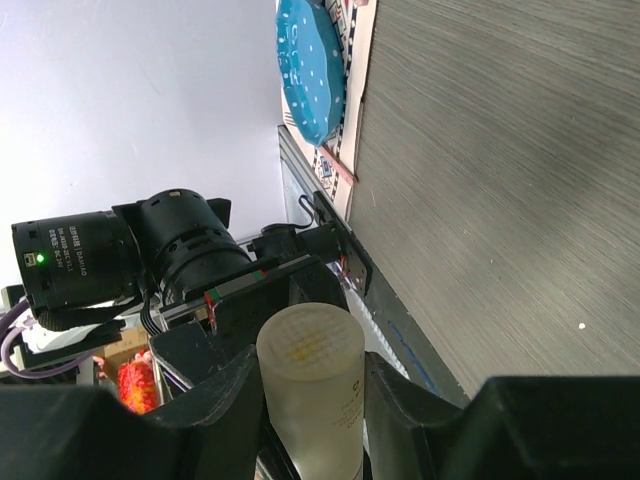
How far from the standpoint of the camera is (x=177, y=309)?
0.189 m

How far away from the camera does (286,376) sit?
11.2 centimetres

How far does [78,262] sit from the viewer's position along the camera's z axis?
0.224m

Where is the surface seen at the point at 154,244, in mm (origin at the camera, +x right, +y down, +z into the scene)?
(-103, 3, 240)

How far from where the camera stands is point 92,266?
0.744ft

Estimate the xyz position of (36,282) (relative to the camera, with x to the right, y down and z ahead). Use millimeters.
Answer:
(-158, 24, 215)

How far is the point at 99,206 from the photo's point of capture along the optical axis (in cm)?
79.8

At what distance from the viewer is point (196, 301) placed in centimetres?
19.2

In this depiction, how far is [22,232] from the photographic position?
0.216m

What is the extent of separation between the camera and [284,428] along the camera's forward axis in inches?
4.89

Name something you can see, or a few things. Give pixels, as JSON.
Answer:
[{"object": "blue plate", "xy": [311, 65]}]
